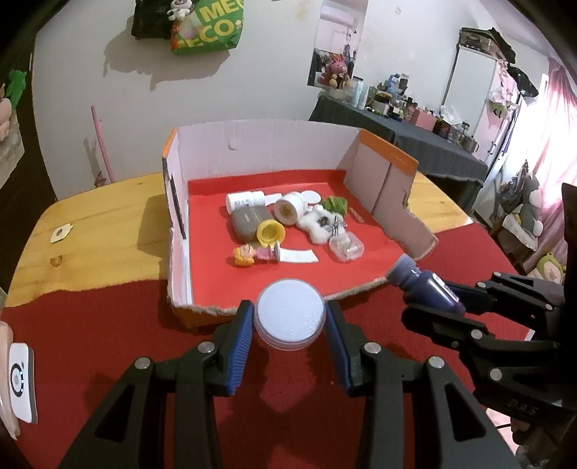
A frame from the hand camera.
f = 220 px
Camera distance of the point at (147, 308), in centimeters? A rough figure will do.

Estimated at 18 cm.

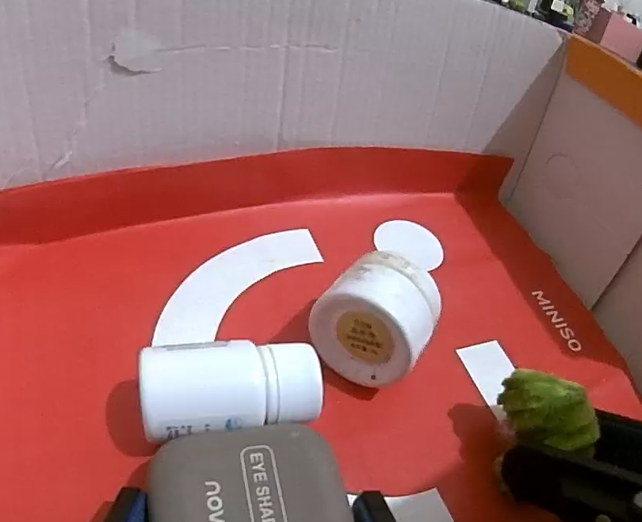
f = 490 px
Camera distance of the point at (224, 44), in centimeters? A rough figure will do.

Estimated at 17 cm.

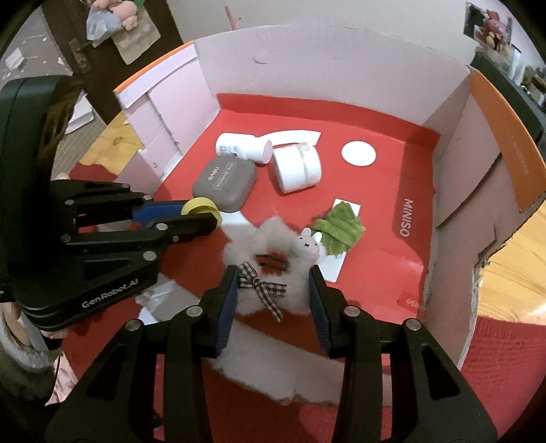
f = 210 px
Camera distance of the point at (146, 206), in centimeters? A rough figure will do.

Estimated at 13 cm.

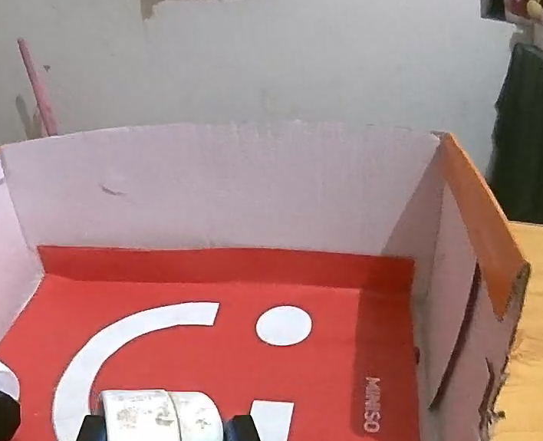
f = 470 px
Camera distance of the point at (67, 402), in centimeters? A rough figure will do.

Estimated at 22 cm.

